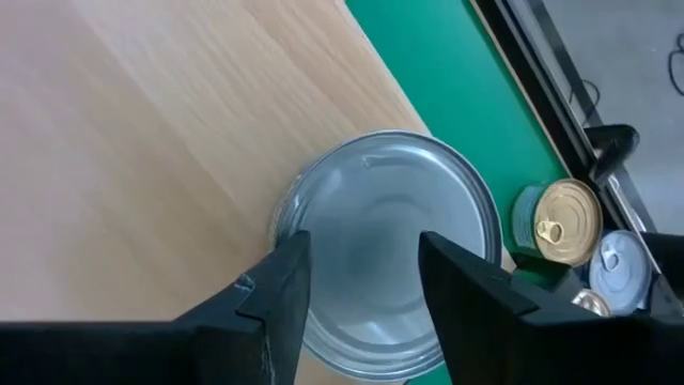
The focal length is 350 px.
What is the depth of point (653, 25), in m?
1.58
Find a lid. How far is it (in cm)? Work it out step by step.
Pixel: (569, 217)
Edges: (555, 260), (581, 182)
Size in the image = √((581 − 555)² + (260 − 182)²) = 82 px
Physical size ≈ 8.2 cm
Distance = focal length × physical size / size in the image = 350 × 8.2 / 82 = 35.0 cm
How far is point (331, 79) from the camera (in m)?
0.15
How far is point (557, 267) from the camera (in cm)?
33.7
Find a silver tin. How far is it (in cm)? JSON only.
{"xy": [621, 267], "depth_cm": 36.8}
